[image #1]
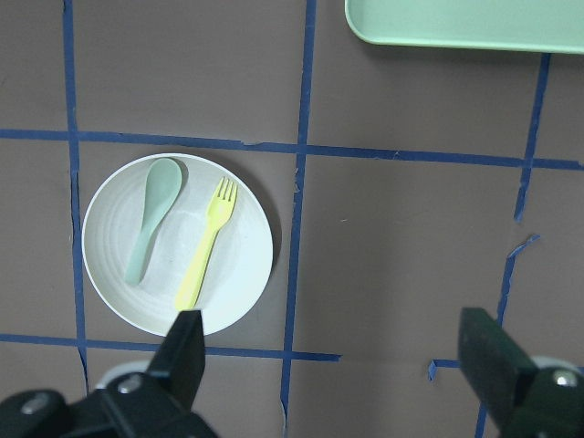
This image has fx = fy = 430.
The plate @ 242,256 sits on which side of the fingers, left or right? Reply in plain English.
Left, that's it.
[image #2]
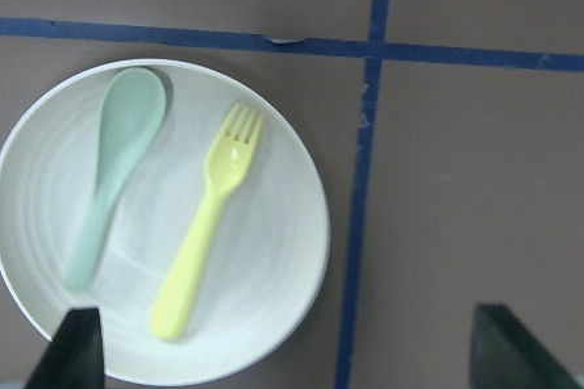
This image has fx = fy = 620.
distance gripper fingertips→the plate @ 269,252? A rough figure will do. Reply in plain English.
Estimated at 24 centimetres.
